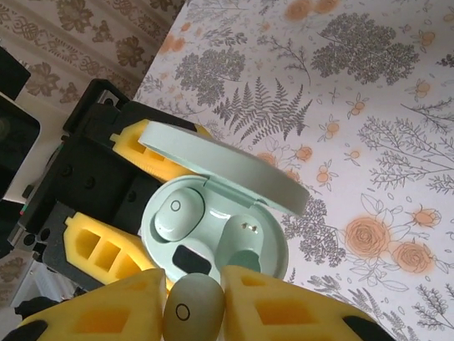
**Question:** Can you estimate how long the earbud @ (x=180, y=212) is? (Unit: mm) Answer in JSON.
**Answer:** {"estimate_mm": 21}

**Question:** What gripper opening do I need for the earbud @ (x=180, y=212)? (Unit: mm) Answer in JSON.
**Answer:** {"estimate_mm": 15}

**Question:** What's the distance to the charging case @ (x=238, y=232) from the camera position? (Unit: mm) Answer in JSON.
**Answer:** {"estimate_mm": 116}

